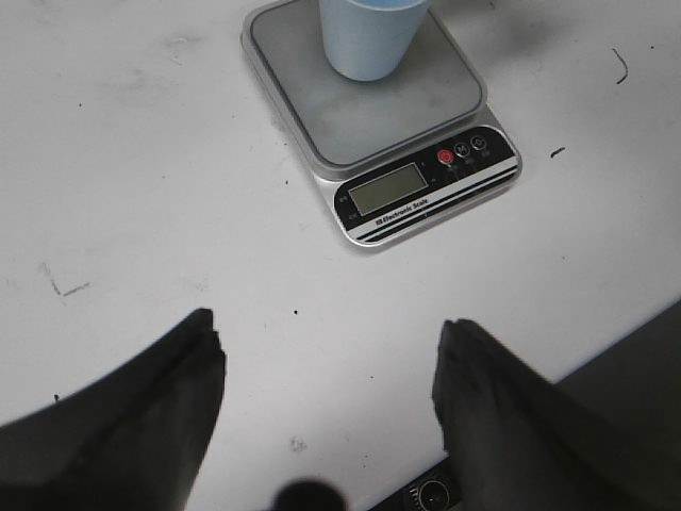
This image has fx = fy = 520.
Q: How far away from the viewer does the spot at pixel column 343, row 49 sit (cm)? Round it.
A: Maybe 34 cm.
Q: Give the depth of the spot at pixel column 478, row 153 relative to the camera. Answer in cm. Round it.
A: I'd estimate 38 cm.
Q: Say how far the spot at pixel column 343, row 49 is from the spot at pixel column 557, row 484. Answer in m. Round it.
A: Close to 0.31 m.
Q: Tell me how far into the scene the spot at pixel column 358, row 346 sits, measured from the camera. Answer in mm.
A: It's 344 mm away.
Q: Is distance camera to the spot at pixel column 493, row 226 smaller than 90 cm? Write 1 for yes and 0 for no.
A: 1
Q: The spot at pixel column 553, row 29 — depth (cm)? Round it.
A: Maybe 46 cm.
